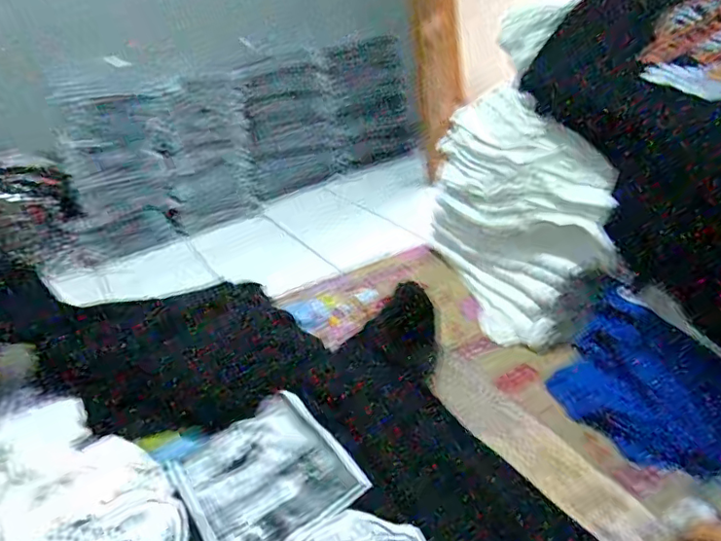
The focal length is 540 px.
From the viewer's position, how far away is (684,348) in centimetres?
84.4

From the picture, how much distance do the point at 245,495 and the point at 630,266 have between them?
0.738 metres

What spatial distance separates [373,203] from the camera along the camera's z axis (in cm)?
206.0

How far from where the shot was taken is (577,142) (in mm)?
1002

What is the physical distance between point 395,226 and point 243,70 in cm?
77.9

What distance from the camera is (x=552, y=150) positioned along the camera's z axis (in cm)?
106.7

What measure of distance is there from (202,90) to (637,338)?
65.70 inches

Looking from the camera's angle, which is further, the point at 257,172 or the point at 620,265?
the point at 257,172

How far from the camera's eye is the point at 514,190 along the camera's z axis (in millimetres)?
1164

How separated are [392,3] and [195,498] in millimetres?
1934

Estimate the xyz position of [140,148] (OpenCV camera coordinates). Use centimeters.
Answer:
(-77.5, -43.9, 200.5)

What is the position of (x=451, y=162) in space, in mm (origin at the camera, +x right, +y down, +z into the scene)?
(238, -279, 1368)

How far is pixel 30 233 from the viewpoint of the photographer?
6.482ft

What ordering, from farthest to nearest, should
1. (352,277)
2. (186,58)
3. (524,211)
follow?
(186,58) → (352,277) → (524,211)

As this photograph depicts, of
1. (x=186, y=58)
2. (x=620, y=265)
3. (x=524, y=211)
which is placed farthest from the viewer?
(x=186, y=58)

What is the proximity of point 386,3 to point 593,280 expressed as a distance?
57.58 inches

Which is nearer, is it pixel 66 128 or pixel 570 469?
pixel 570 469

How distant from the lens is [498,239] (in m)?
1.305

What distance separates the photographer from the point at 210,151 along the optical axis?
207.4cm

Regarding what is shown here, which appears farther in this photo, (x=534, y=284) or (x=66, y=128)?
(x=66, y=128)

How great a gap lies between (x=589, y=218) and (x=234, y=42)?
4.803 feet

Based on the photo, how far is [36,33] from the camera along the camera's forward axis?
1.796 meters

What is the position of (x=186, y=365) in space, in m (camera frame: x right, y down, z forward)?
(-0.418, 0.229, 1.374)
